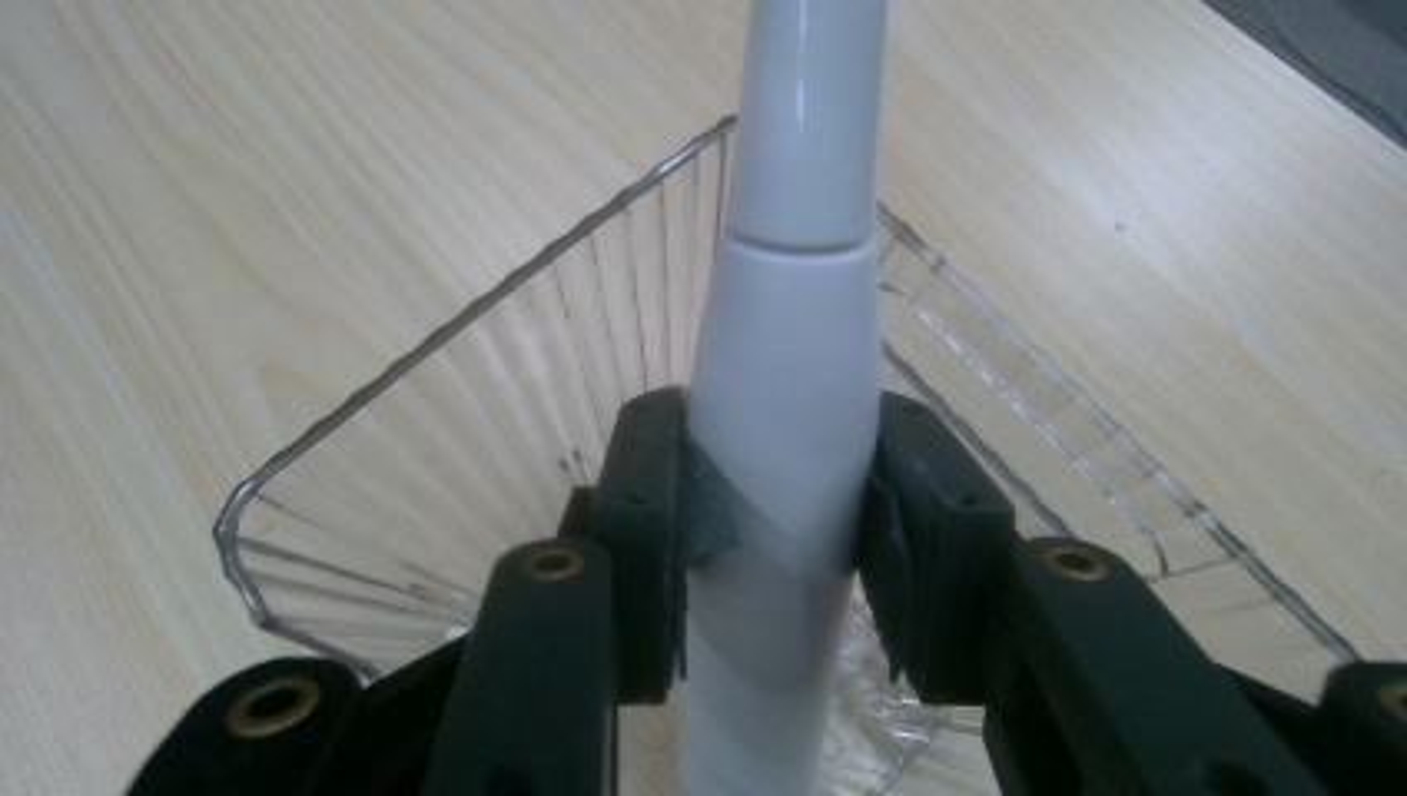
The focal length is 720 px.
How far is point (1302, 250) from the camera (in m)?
0.24
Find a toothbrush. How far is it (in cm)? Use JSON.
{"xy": [784, 393], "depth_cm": 8.1}
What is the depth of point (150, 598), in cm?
17.9
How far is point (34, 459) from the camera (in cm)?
18.9
